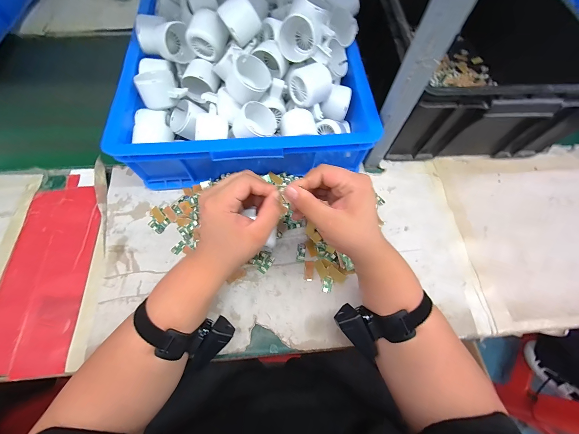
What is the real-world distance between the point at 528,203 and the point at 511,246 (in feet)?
0.346

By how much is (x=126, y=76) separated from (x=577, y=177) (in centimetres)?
89.3

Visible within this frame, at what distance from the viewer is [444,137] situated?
18.34 inches

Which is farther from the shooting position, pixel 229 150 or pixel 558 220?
pixel 558 220

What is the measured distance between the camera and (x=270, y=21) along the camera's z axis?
39.8cm

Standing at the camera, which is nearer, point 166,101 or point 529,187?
point 166,101

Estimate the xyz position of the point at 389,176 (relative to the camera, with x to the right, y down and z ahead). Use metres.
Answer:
(0.197, -0.080, 0.489)

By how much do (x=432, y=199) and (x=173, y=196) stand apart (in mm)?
494

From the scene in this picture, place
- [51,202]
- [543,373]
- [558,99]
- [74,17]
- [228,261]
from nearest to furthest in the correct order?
[228,261], [558,99], [51,202], [74,17], [543,373]

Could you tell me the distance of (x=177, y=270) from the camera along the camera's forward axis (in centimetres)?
30.4

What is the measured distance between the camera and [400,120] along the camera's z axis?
1.260 ft

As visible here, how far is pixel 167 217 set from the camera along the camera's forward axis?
44.6cm

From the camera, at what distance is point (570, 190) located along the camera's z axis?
19.76 inches

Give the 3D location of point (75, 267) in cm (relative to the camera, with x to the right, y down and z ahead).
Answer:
(-35.8, 8.5, 41.8)

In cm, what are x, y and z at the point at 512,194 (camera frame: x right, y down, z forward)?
(43.8, -4.3, 49.0)

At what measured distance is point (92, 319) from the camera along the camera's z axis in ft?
1.251

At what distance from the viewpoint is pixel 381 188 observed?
476 mm

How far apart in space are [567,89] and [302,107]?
38.9 centimetres

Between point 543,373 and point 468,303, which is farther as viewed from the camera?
point 543,373

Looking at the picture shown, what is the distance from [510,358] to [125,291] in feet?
4.608

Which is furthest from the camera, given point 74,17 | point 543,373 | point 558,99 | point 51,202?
point 543,373

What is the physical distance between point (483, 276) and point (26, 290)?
0.745 m

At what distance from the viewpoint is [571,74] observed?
1.505 ft
